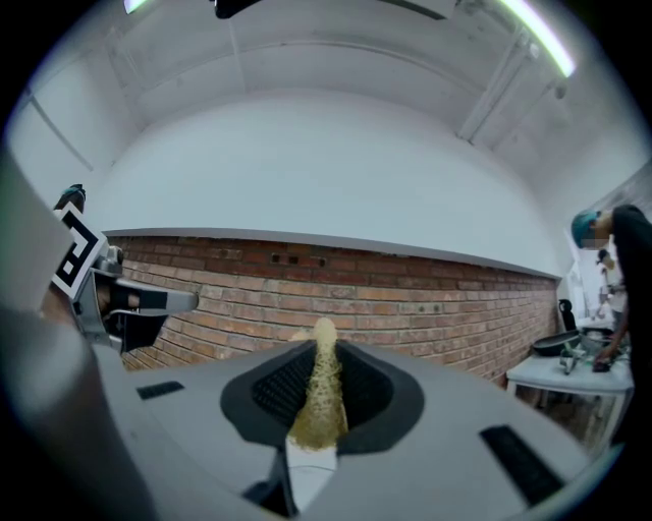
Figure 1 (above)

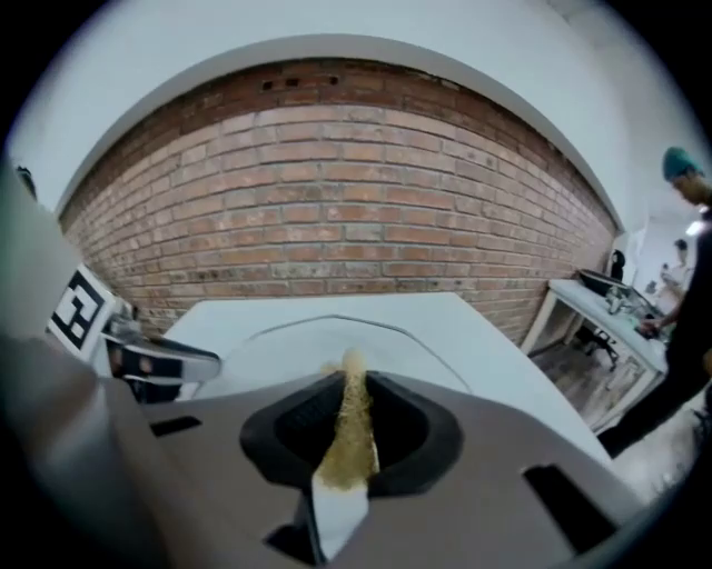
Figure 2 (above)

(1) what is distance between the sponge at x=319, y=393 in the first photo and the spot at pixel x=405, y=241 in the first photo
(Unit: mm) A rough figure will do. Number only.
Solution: 567
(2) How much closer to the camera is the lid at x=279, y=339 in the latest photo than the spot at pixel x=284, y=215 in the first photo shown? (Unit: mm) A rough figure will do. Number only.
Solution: 219
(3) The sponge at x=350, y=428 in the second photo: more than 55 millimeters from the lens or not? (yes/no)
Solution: yes
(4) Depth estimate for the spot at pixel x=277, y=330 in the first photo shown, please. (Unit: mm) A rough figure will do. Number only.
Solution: 536
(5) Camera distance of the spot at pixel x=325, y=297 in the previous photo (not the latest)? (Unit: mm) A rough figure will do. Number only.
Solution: 591
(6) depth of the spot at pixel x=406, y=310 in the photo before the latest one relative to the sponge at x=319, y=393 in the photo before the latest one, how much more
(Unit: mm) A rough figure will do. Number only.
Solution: 514
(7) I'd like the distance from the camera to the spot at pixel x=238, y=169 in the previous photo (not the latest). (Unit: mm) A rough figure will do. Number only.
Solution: 585
